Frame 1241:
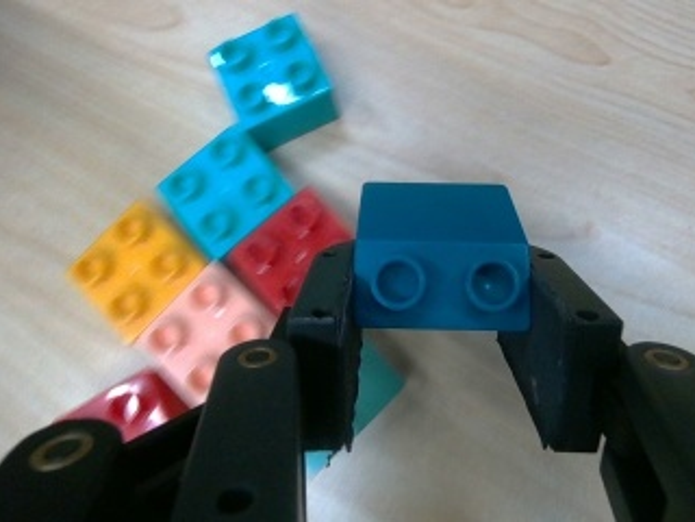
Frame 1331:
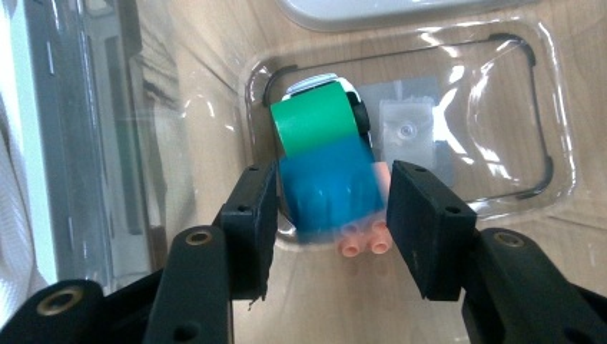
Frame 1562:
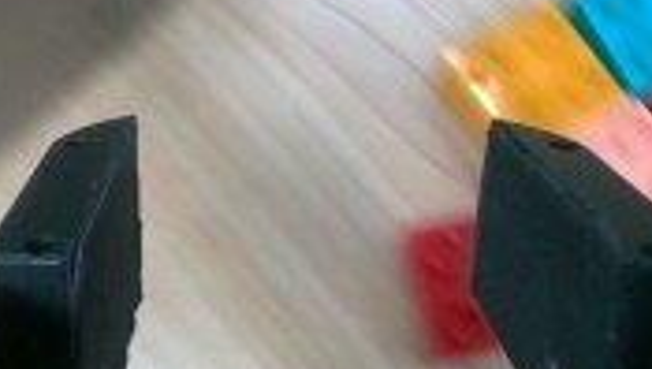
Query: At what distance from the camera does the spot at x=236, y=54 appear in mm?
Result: 221mm
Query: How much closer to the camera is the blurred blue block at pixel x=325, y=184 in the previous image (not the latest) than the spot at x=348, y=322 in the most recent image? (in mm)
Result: 67mm
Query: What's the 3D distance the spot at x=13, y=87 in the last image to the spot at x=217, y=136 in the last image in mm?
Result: 59mm
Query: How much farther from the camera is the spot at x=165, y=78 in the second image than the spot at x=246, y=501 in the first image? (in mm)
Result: 154mm
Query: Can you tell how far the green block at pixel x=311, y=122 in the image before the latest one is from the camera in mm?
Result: 146mm
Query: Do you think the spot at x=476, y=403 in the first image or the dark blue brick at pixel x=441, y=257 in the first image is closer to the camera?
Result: the dark blue brick at pixel x=441, y=257 in the first image
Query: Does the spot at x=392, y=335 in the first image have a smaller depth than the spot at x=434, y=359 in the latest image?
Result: yes
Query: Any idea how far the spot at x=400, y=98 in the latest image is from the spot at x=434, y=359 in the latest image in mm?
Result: 68mm
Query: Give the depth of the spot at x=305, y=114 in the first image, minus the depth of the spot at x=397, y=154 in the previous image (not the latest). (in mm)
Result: -38mm
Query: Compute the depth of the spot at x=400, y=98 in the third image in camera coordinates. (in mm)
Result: 219mm
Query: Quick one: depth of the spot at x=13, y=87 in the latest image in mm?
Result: 216mm
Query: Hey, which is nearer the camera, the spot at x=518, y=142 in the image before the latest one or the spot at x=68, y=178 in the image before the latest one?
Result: the spot at x=68, y=178 in the image before the latest one
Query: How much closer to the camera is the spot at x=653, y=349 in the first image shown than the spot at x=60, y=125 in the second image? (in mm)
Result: 23mm
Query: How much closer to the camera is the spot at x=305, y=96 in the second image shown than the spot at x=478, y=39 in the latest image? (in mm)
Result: 75mm
